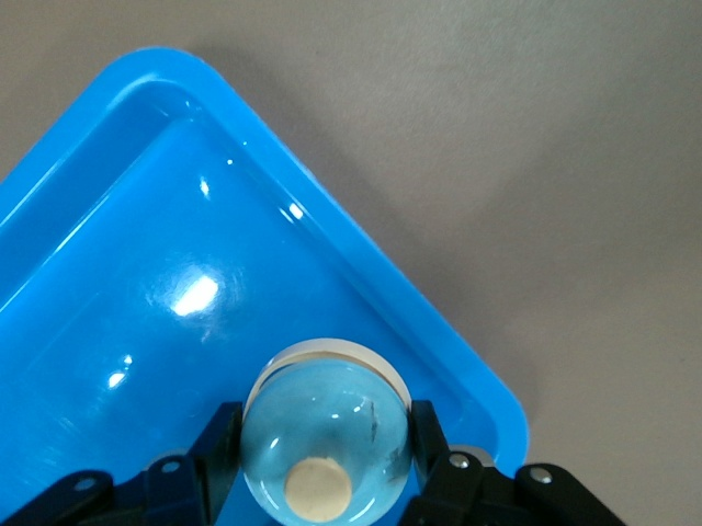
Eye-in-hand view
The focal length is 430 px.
Which is more close to camera, the light-blue bell at (325,439) or the surface at (568,324)?
The light-blue bell at (325,439).
Please estimate how far the light-blue bell at (325,439) lies from the surface at (499,186).
About 14.9 centimeters.
Could you estimate how far the surface at (280,266) is from the camera?
About 21.8 centimeters.
What depth does the camera see the surface at (512,271) at?
About 21.9 centimeters.
What's the 3D distance the surface at (512,271) to the surface at (525,221)?
About 2.6 centimeters.
